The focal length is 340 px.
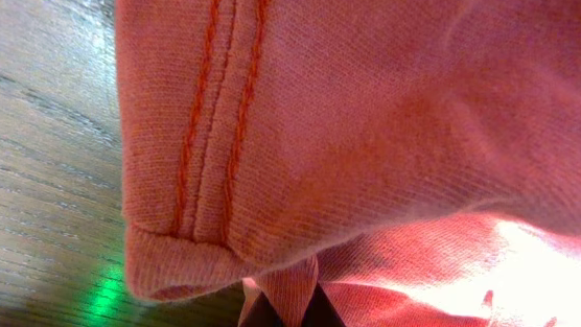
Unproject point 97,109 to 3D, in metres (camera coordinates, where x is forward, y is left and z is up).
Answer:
(0.067, 0.038, 0.011)

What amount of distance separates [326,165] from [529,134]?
4.2 centimetres

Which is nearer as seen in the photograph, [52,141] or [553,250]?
[52,141]

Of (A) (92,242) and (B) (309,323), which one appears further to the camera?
(A) (92,242)

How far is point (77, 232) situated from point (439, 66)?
0.094 meters

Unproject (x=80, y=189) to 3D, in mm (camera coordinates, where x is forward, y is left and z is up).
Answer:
(79, 49, -6)

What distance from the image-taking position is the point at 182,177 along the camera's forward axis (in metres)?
0.061

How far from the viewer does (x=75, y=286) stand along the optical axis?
0.103m

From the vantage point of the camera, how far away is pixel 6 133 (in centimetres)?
6.9

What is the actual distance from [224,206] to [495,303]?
0.113 m

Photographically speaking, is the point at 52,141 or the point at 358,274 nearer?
the point at 52,141

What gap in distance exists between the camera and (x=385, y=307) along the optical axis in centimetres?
11.7

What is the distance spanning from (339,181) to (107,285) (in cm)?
8.4

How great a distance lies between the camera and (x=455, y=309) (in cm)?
12.2

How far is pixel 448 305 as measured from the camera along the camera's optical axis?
0.119 metres

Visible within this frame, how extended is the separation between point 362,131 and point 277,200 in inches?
0.80

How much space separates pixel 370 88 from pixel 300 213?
26mm

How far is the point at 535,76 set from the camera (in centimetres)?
6.5

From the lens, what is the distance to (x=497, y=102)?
2.57 inches

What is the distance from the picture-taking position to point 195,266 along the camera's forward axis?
0.064 m

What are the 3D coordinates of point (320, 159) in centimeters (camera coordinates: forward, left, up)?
(6.3, -0.6, 0.1)
